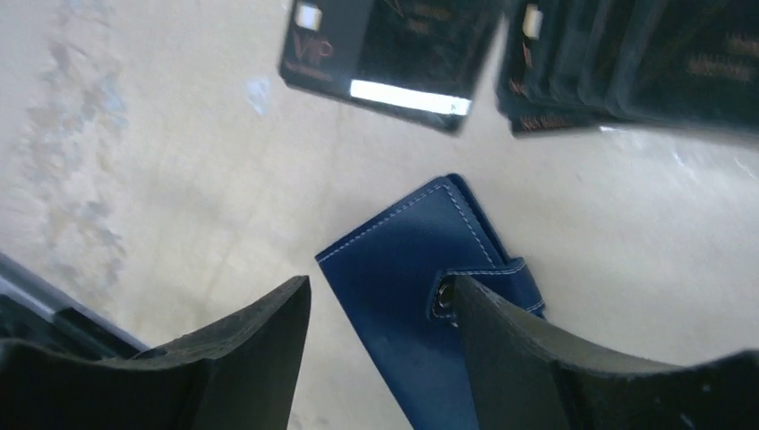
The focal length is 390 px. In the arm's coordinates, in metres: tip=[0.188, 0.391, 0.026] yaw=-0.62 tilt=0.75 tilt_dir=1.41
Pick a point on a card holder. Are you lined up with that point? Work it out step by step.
Card holder: pixel (428, 241)
Where the gripper would land if it went straight down: (382, 288)
Offset right in the image ≈ 0.018 m
Offset up in the image ≈ 0.021 m
Image right, in the arm's axes = (cos(yaw), sin(yaw)) = (cos(-0.62), sin(-0.62)) = (0.814, -0.581)
Image up, in the arm's axes = (-sin(yaw), cos(yaw)) = (0.581, 0.814)
Move = offset right · image right + offset up · image up = 0.018 · (0.814, -0.581) + 0.021 · (0.581, 0.814) = (0.027, 0.007) m
Target = tip + move = (0.188, 0.391) + (0.027, 0.007) = (0.215, 0.398) m
Length of the move = √(0.027² + 0.007²) = 0.028 m
Lined up (within 0.02 m)? 0.028 ≥ 0.02, so no
